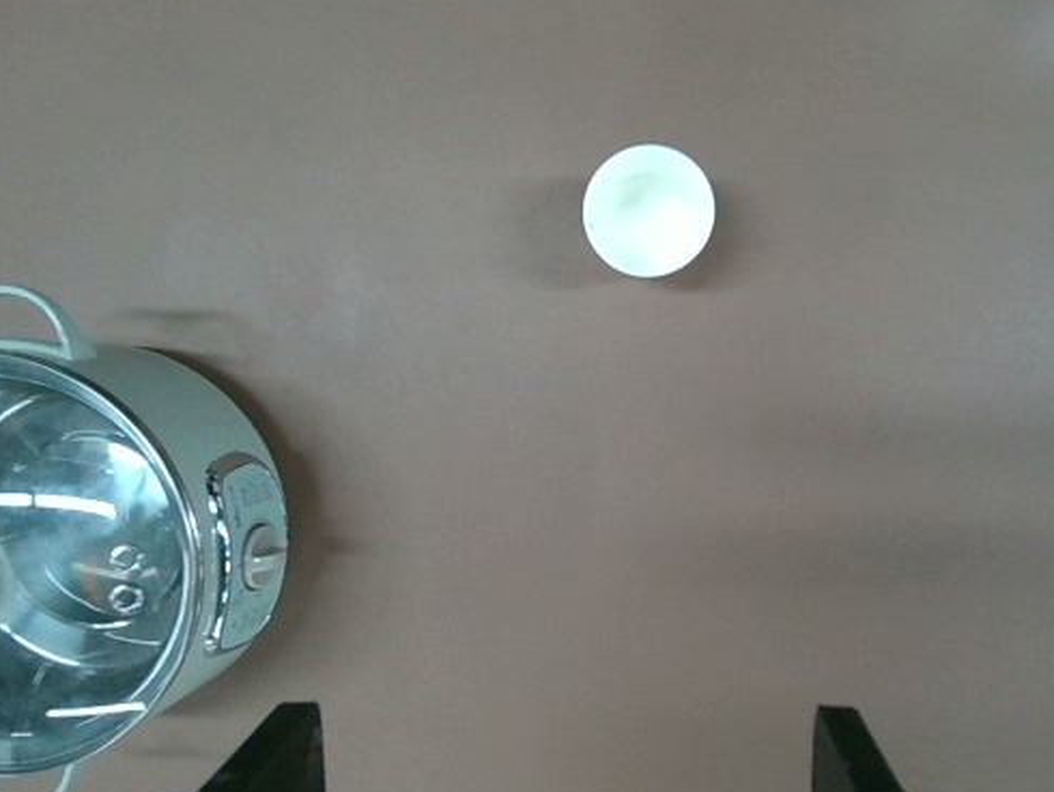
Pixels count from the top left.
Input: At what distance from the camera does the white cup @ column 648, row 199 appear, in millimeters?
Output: 522 mm.
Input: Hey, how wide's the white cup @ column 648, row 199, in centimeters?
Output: 8.0 cm.
